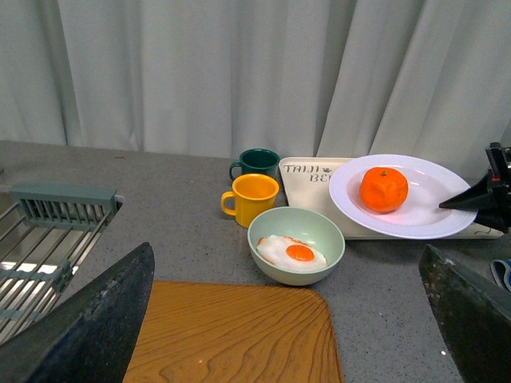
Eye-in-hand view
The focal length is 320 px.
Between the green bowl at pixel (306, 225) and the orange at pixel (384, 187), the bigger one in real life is the green bowl.
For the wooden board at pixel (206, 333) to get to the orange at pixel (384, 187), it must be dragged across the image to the right.
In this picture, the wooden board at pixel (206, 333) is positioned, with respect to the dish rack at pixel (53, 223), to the right.
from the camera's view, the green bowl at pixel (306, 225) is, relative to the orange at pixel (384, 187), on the left.
